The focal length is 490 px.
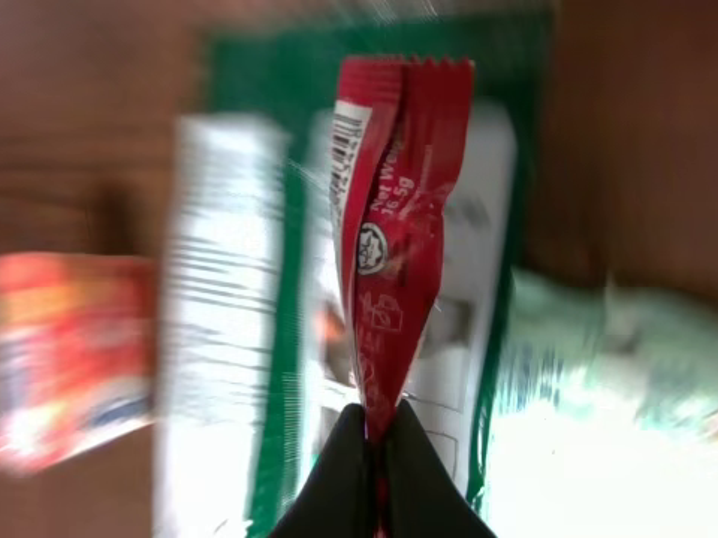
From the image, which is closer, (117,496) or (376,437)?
(376,437)

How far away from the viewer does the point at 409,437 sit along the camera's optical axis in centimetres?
7.7

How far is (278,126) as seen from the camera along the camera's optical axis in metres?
0.170

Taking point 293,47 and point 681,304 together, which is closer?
point 681,304

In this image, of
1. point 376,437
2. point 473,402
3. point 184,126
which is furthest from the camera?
point 184,126

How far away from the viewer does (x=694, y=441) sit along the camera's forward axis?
11.7 centimetres

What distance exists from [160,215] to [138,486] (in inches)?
4.69

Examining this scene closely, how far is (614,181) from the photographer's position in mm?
146

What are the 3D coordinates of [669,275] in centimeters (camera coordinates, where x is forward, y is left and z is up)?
(14.2, -9.2, -0.2)

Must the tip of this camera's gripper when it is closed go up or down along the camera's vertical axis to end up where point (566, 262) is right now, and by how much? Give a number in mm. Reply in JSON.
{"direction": "up", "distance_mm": 37}

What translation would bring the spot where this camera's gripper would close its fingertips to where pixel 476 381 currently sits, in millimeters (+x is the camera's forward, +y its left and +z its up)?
(43, -32, 2)

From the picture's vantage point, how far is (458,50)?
0.157 m

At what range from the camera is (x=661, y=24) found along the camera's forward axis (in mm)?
141

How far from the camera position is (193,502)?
0.188 meters

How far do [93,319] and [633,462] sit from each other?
18.4 centimetres

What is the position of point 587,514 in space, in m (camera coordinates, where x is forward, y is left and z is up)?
(0.128, -0.061, -0.066)

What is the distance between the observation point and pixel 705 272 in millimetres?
139

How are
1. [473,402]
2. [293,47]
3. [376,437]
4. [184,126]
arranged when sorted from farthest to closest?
[184,126] > [293,47] > [473,402] > [376,437]

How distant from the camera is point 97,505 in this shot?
223mm

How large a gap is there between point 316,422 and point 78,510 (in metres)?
0.148

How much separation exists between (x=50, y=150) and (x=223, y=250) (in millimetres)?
117

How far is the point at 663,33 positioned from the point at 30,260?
0.707ft

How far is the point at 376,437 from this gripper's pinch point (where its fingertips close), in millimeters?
20

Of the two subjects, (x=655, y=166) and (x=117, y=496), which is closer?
(x=655, y=166)

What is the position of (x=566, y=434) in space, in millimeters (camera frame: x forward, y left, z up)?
(129, -56, -44)

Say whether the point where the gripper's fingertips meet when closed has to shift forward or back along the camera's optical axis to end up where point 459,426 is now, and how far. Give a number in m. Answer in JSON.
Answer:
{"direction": "forward", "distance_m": 0.045}

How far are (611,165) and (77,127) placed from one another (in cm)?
22.2
